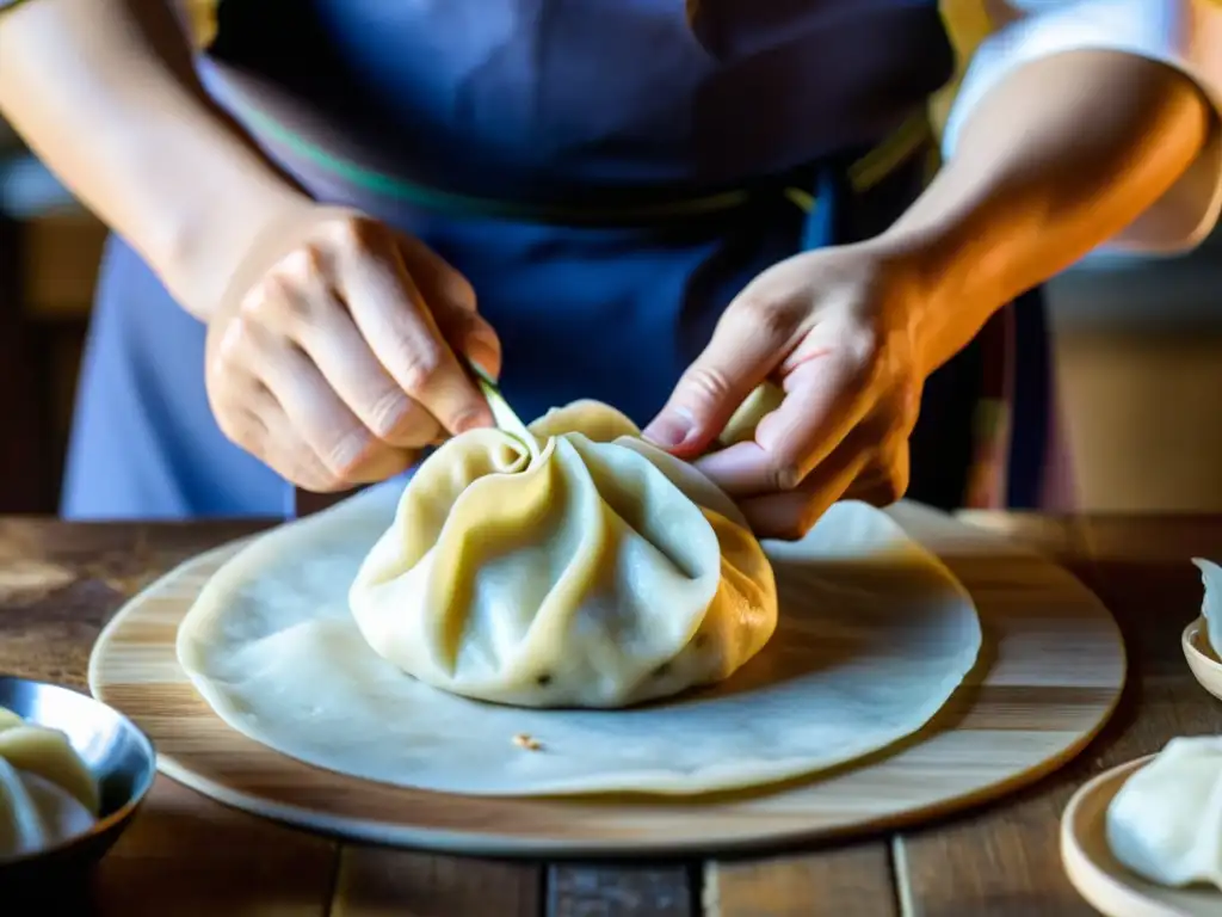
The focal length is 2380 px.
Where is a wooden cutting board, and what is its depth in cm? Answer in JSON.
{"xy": [898, 783], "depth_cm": 68.7}
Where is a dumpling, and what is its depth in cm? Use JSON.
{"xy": [565, 570], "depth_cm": 76.1}
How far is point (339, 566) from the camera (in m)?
0.84
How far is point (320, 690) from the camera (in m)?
0.74
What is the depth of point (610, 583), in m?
0.76
